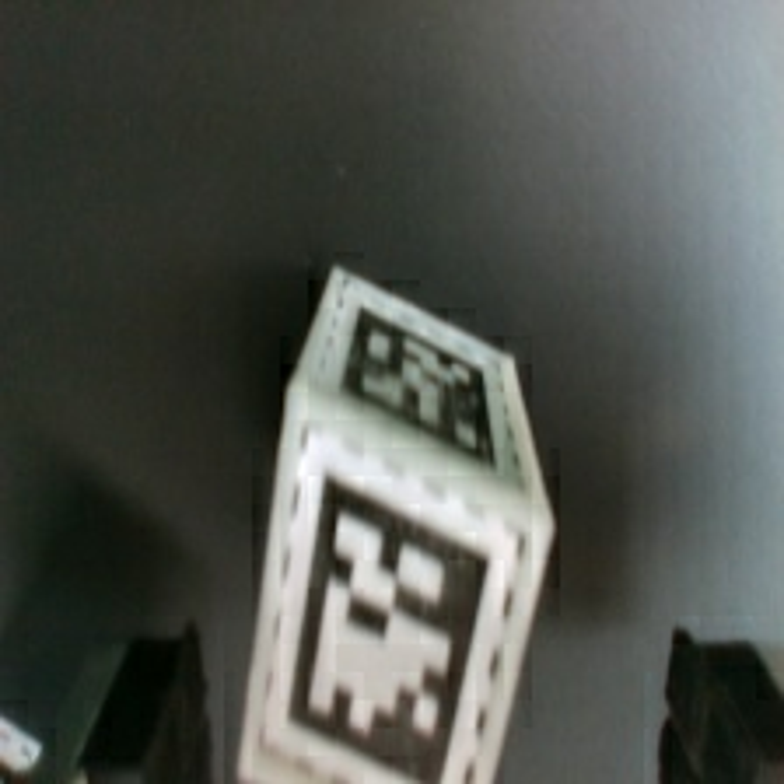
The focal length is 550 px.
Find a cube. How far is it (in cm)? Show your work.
Location: (411, 540)
Edge pixels: (270, 523), (544, 560)
Span in pixels = √((544 - 270)² + (560 - 523)²) = 276 px
Real span ≈ 3.1 cm
Distance from the camera = focal length · real span / span in pixels = 550 · 3.1 / 276 = 6.2 cm
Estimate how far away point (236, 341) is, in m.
0.09
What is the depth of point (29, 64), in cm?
8.4
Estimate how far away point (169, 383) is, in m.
0.09
